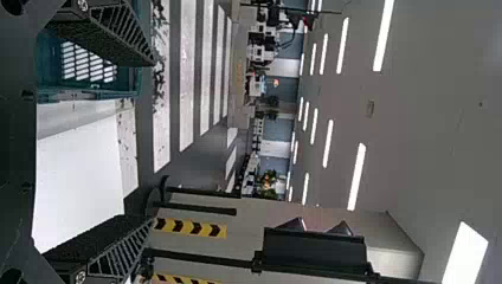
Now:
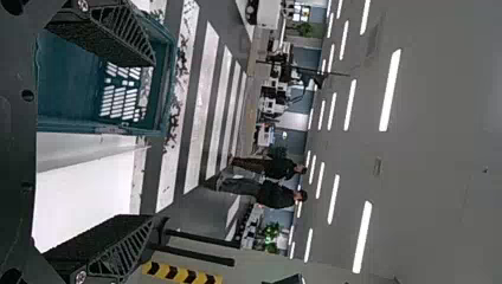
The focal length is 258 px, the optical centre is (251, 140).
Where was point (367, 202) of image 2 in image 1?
[361, 145]
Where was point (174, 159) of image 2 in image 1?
[165, 117]
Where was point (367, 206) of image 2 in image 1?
[361, 148]
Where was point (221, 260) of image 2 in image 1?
[224, 211]
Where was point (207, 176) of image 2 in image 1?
[202, 132]
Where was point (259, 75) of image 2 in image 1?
[245, 20]
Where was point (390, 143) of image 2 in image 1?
[383, 85]
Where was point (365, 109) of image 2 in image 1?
[358, 49]
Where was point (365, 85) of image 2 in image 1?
[357, 24]
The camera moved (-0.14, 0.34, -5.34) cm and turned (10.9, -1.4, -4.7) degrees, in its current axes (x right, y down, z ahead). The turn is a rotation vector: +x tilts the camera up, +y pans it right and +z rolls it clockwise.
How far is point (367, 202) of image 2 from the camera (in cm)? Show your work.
Match in image 1: (361, 145)
Lens distortion: small
With the camera's turn undone = (361, 145) rotated by (-10.9, 1.4, 4.7) degrees = (369, 205)
Shift in y = 205 − 202 = 3 px, too small to triangulate
Depth ≈ 415.8 cm
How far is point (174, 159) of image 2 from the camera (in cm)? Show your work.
Match in image 1: (165, 117)
Lens distortion: small
With the camera's turn undone = (165, 117) rotated by (-10.9, 1.4, 4.7) degrees = (172, 159)
Shift in x = 172 − 174 = -2 px, too small to triangulate
Depth ≈ 290.2 cm
